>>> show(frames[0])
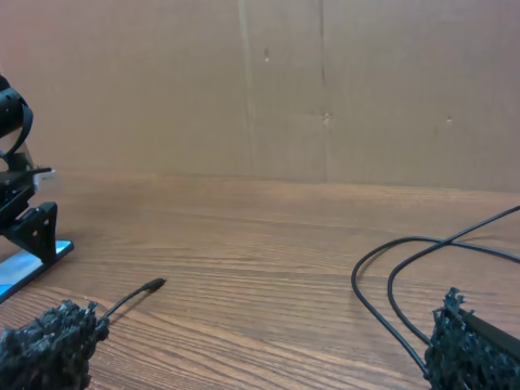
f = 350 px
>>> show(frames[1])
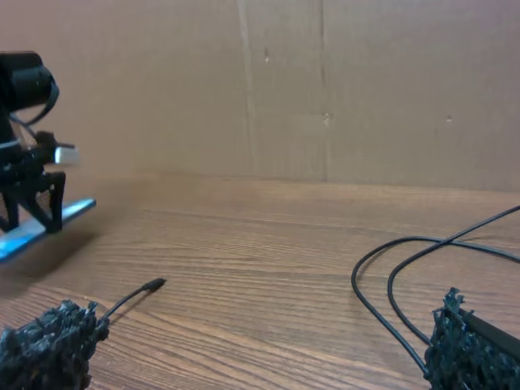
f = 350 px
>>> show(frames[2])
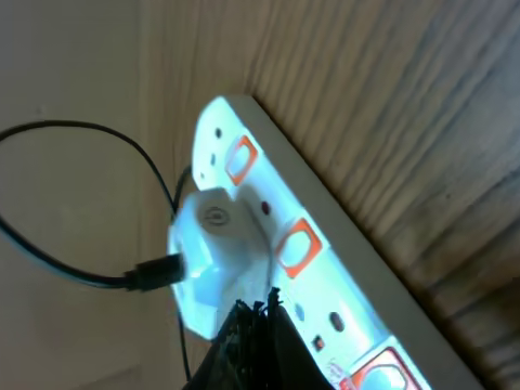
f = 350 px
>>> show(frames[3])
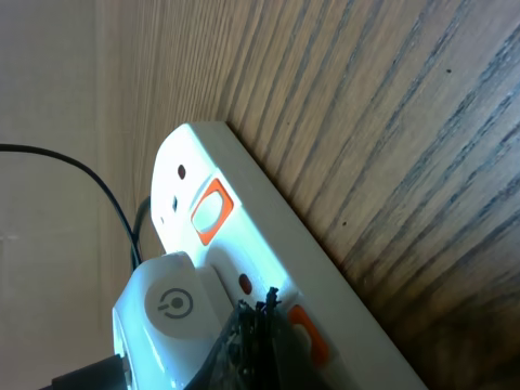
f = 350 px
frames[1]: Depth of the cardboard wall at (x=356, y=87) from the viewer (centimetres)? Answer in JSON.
{"estimate_cm": 57.0}
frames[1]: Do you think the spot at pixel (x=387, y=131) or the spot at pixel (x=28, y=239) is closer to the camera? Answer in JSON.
{"estimate": "spot at pixel (x=28, y=239)"}
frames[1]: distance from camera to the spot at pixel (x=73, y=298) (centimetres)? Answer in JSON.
{"estimate_cm": 42.2}
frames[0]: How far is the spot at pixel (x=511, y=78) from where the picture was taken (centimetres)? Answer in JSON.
{"estimate_cm": 48.3}
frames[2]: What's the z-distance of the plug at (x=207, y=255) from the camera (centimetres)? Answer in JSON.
{"estimate_cm": 13.7}
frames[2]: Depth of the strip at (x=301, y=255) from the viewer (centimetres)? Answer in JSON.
{"estimate_cm": 13.9}
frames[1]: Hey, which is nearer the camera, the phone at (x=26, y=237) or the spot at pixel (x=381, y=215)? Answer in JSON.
{"estimate": "phone at (x=26, y=237)"}
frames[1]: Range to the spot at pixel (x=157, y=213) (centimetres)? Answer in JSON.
{"estimate_cm": 60.8}
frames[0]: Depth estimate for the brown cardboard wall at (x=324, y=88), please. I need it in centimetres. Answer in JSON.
{"estimate_cm": 59.1}
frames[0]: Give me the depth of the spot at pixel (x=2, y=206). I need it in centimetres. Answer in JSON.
{"estimate_cm": 41.0}
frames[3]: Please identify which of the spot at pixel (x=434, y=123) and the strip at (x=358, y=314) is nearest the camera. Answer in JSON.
{"estimate": "spot at pixel (x=434, y=123)"}
